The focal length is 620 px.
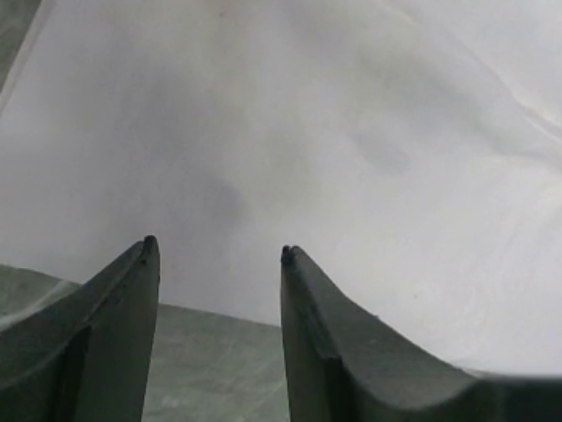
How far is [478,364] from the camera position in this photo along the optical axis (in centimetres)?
30.2

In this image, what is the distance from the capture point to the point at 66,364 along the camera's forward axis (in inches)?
3.01

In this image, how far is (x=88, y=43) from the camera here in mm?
153

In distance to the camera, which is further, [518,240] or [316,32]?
[518,240]

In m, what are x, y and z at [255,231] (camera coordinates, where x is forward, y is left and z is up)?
(0.205, 0.009, -0.007)

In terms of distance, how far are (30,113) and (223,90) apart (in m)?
0.05

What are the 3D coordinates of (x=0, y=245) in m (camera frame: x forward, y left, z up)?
(0.167, 0.078, -0.010)

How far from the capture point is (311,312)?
0.10 metres

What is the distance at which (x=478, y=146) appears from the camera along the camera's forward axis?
0.758 feet

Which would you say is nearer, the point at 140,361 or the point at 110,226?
the point at 140,361

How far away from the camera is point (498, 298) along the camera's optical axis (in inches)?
11.15

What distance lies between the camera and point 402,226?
235 millimetres

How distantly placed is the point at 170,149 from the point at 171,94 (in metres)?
0.02

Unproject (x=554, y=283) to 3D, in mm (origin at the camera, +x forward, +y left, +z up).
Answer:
(294, -127, -33)

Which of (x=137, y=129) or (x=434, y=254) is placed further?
(x=434, y=254)

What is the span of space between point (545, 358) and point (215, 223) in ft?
0.71

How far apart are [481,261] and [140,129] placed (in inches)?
6.34

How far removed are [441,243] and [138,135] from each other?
0.13 meters

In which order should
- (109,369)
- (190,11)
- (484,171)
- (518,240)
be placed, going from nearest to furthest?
(109,369) → (190,11) → (484,171) → (518,240)

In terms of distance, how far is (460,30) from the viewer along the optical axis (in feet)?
0.67

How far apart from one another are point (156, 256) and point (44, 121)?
0.157 ft

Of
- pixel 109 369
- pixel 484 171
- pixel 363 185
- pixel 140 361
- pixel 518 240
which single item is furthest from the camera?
pixel 518 240

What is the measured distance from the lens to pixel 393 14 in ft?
0.62
